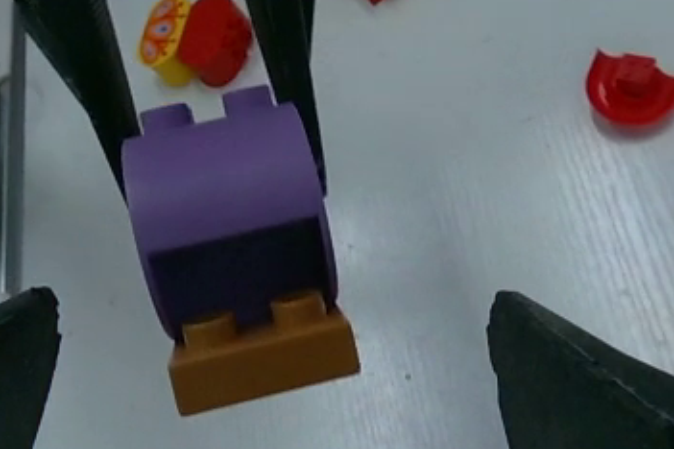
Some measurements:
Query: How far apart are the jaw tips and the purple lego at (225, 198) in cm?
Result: 3.3 centimeters
